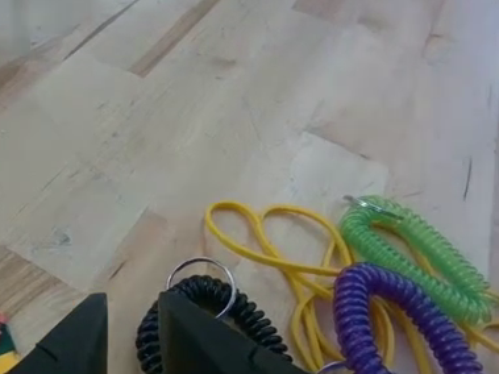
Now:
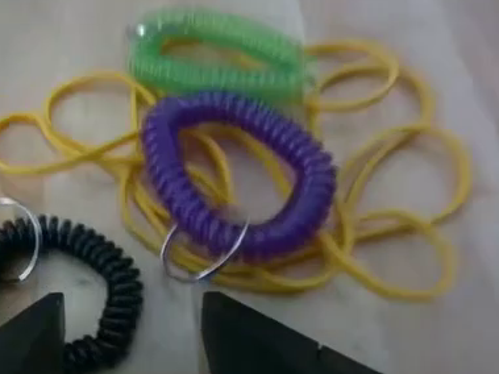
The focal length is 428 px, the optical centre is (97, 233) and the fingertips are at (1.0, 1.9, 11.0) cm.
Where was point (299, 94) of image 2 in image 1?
[472, 320]
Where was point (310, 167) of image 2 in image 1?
out of view
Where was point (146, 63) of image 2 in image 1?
[358, 229]
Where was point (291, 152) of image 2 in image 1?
[451, 360]
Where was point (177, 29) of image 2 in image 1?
[390, 219]
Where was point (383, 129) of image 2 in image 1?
out of view
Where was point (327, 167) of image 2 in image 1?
out of view
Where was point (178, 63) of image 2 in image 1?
[383, 243]
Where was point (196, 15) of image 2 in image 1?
[412, 219]
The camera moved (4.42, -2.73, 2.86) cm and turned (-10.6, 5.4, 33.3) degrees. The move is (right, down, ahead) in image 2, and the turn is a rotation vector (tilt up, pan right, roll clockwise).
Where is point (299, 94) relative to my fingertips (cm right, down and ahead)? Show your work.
Same point in image 1: (472, 320)
Lens distortion: small
Corrected for the turn = (472, 320) rotated by (10.6, -5.4, -33.3) degrees = (381, 44)
Shift in x = 381 − 299 = 82 px
Pixels from centre = 381 − 97 = 284 px
Depth = (focal length × move right − pixels from centre × move ahead) ÷ shift = (428 × 4.42 − 284 × 2.86) ÷ 82 = (1891.76 − 812.24) ÷ 82 = 1079.52 ÷ 82 = 13.2 cm
Right of the camera = (x − centre x) × depth ÷ focal length = (299 − 97) × 13.2 ÷ 428 = 6.2 cm
Down from the camera = (y − centre y) × depth ÷ focal length = (94 − 233) × 13.2 ÷ 428 = -4.3 cm
From the fingertips = (right, down, depth) − fingertips = (6.2, -4.3, 13.2) − (1.0, 1.9, 11.0) = (5.2, -6.2, 2.2) cm
Between the fingers? no
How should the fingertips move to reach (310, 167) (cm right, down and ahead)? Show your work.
Same point in image 1: out of view, so can't triangulate
Depth by eye ≈ 10.8 cm
Right of the camera = (x − centre x) × depth ÷ focal length = (310 − 97) × 10.8 ÷ 428 = 5.4 cm
Down from the camera = (y − centre y) × depth ÷ focal length = (167 − 233) × 10.8 ÷ 428 = -1.7 cm
From the fingertips = (right, down, depth) − fingertips = (5.4, -1.7, 10.8) − (1.0, 1.9, 11.0) = (4.4, -3.6, -0.2) cm
Between the fingers? no
